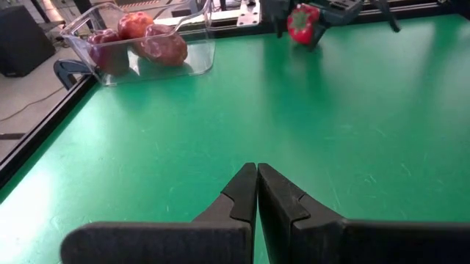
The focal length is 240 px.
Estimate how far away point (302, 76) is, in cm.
39.0
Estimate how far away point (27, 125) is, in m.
2.045
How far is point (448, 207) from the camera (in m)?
0.212
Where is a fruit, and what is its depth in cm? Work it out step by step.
Pixel: (108, 55)
Opposite edges: (105, 30), (111, 74)
Size in pixels = sqrt((111 - 105)^2 + (74 - 30)^2) = 44 px
Actual size ≈ 8.1 cm
Depth = focal length * actual size / size in pixels = 240 * 8.1 / 44 = 44.2 cm
